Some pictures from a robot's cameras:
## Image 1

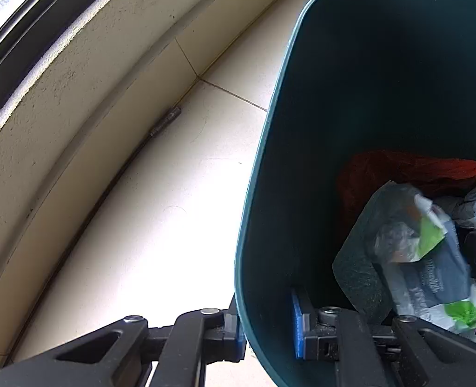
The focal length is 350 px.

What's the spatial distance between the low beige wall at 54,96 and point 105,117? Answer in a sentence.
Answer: That's roughly 8.5 cm.
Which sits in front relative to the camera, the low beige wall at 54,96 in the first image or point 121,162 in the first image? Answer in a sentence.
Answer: It's the low beige wall at 54,96 in the first image.
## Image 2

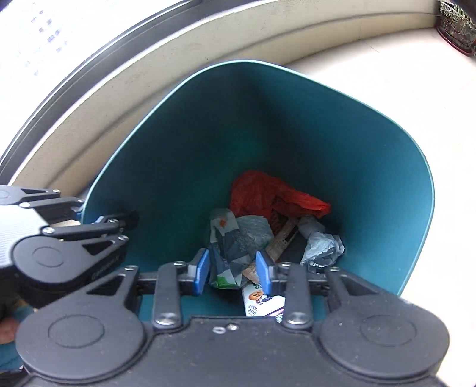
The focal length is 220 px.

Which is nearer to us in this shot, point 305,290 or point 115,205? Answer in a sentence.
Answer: I'd say point 305,290.
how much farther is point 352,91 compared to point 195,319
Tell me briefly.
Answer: 33.5 cm farther.
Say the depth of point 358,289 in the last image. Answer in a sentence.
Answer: The depth is 7.4 cm.
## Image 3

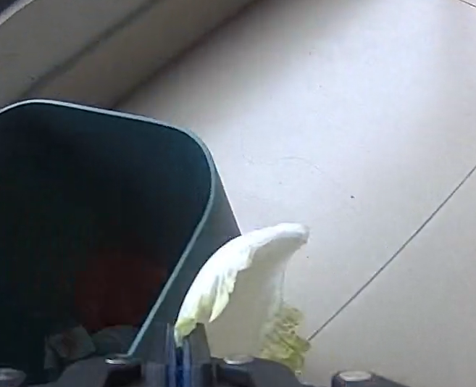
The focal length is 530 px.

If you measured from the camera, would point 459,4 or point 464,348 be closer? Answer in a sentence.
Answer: I'd say point 464,348.
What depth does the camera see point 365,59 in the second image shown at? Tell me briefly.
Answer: Close to 41.2 cm.
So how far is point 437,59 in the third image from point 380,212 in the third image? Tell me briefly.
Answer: About 24.0 cm, straight-line.
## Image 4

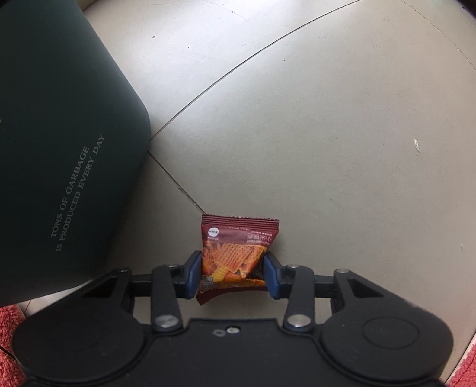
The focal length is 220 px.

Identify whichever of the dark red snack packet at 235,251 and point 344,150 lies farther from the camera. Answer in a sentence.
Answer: That would be point 344,150.
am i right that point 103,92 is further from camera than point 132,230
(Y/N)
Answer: N.
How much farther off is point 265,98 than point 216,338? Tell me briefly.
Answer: 12.3 cm, approximately.
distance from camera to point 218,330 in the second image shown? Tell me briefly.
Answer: 5.4 cm or so.
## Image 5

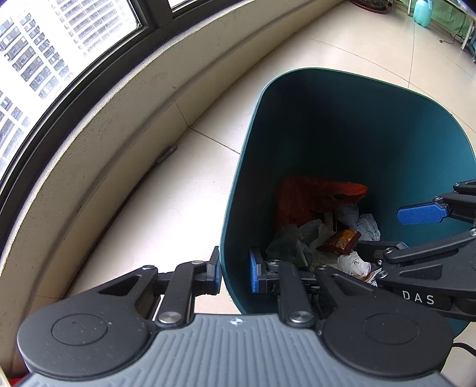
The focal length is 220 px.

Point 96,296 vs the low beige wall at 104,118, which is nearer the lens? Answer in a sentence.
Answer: That's point 96,296.
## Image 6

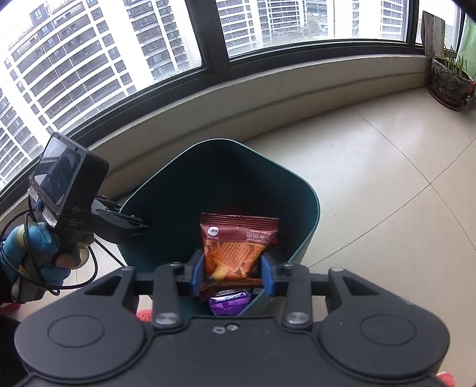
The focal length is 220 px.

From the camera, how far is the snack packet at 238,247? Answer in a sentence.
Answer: The snack packet at 238,247 sits about 13.1 cm away.
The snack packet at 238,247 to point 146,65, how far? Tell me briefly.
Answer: About 57.0 cm apart.
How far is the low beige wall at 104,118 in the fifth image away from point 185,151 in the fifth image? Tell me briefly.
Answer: ~20.9 cm
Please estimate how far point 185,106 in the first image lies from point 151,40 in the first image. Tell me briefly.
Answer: roughly 11.4 cm
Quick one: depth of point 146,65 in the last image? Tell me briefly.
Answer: 44.9 cm.
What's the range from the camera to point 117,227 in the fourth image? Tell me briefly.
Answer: Roughly 17.8 cm.
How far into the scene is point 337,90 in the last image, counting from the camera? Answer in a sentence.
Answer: Its depth is about 61.8 cm.
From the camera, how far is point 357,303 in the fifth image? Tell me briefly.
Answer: 6.3 cm or so.
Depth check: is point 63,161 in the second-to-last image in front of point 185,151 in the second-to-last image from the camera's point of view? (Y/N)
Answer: Y.
